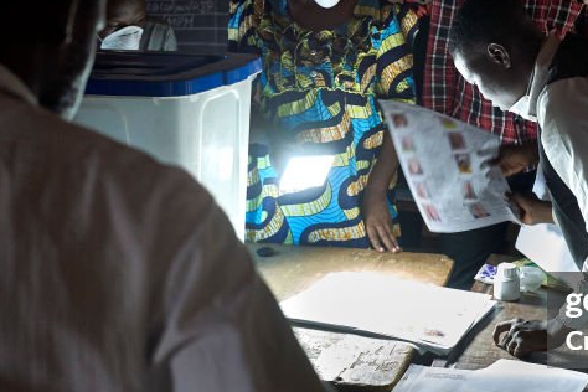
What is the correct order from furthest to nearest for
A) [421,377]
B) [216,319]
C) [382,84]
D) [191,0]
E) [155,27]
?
[191,0], [155,27], [382,84], [421,377], [216,319]

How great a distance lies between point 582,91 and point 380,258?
2.46ft

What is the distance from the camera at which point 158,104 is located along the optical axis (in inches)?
59.3

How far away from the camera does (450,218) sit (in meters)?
2.12

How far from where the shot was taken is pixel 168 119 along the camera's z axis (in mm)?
1516

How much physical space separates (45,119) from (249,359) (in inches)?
9.5

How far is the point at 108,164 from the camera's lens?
0.65 metres

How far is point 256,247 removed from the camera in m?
2.38

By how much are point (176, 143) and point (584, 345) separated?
0.86m

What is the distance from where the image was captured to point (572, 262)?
195 cm

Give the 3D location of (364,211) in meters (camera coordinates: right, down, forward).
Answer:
(0.21, 0.05, 2.48)

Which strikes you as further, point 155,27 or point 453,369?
point 155,27

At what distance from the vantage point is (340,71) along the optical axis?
246 centimetres

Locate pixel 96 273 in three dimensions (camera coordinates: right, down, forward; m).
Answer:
(-0.14, 0.06, 0.64)

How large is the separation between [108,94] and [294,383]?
0.97m

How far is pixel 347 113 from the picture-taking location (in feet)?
8.13

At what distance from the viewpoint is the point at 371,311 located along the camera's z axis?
1.79 metres

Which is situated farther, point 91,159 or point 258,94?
point 258,94

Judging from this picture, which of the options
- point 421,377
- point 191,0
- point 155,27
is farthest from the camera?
point 191,0

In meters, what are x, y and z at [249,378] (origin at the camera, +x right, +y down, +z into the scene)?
(-0.03, 0.14, 0.64)

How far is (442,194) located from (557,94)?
1.54ft

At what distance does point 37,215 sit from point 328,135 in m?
1.87
